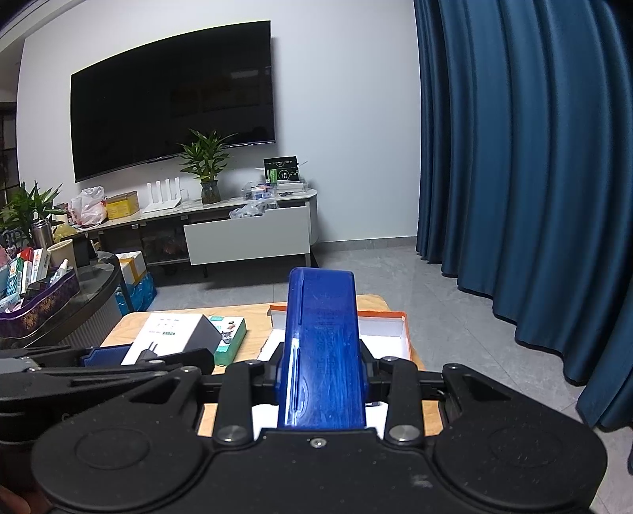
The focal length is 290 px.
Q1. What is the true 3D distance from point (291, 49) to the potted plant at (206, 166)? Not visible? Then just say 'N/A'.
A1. 0.90 meters

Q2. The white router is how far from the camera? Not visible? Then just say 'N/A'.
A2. 1.57 meters

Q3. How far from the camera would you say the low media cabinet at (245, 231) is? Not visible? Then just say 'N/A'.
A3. 1.36 meters

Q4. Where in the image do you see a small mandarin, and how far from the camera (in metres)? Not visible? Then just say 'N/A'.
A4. N/A

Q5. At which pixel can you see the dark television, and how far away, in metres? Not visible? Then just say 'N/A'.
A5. (171, 99), 1.37 meters

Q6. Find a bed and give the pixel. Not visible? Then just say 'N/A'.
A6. N/A

